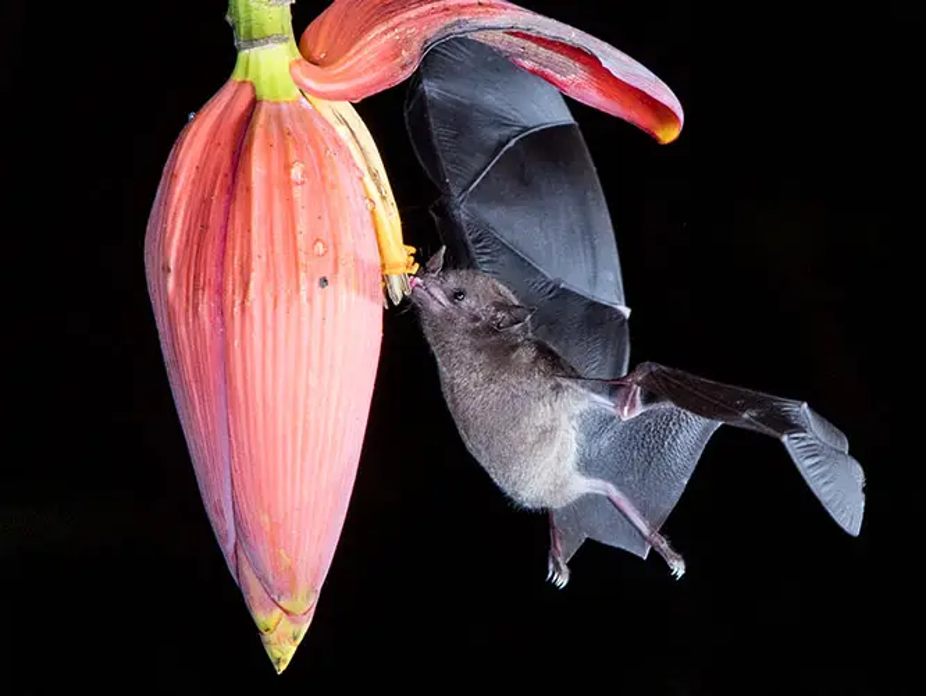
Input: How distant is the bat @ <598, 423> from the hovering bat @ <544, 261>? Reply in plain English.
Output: The segment joining the hovering bat @ <544, 261> and the bat @ <598, 423> has a length of 4.3 cm.
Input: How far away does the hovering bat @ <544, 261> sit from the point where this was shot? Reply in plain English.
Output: The photo places the hovering bat @ <544, 261> at a depth of 56.3 cm.
